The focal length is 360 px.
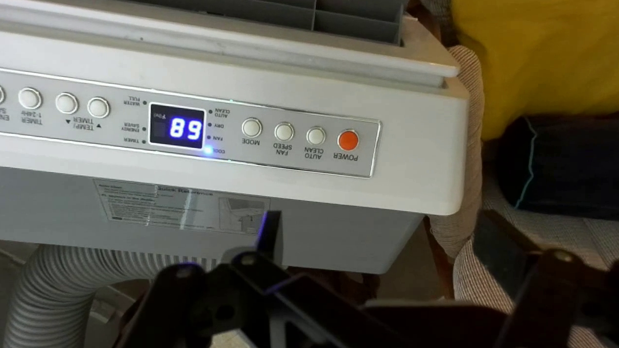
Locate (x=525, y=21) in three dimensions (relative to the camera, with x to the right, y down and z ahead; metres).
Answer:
(0.306, -0.216, 0.507)

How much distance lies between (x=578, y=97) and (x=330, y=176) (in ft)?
1.743

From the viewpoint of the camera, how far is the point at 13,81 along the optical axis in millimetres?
264

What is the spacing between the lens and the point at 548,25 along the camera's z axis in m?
0.507

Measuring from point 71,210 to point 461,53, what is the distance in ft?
1.592

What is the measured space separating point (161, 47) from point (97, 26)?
0.158 ft

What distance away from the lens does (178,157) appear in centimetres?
28.5

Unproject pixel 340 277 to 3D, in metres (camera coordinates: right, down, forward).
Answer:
(0.084, 0.281, 0.970)

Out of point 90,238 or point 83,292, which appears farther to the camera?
point 83,292

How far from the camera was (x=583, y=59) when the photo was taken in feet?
1.783

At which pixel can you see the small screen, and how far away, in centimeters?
(177, 127), 27.9 centimeters

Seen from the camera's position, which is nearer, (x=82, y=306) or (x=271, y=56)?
(x=271, y=56)

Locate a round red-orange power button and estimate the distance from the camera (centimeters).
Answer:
[348,139], 28.9 centimeters

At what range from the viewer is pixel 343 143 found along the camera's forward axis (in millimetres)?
289

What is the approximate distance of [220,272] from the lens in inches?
4.54

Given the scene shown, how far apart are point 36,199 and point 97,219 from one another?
51mm

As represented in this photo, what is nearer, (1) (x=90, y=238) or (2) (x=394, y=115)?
(2) (x=394, y=115)

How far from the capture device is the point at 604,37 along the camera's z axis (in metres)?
0.518

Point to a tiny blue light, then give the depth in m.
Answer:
(207, 149), 0.285 m

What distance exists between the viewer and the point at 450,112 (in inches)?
11.41

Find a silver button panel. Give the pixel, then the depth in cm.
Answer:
(267,128), 28.3 cm
